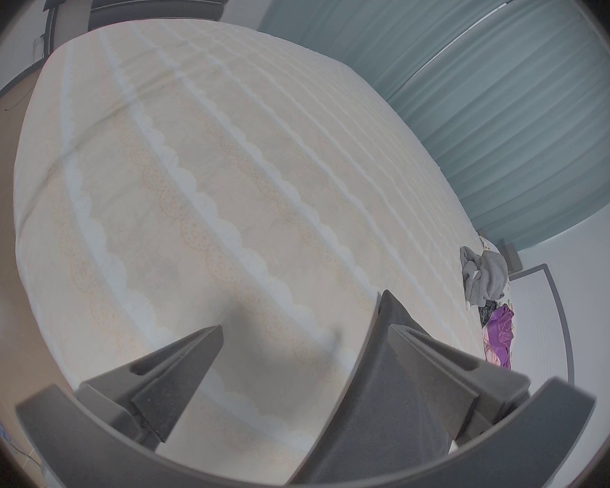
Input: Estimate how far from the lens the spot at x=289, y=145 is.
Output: 7.9 inches
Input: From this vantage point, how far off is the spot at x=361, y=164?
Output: 10.9 inches
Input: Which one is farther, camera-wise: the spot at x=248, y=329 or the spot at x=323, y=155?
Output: the spot at x=323, y=155
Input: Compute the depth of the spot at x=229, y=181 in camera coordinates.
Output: 5.6 inches
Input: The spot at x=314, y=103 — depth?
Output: 11.3 inches
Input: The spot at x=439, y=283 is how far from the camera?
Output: 11.3 inches
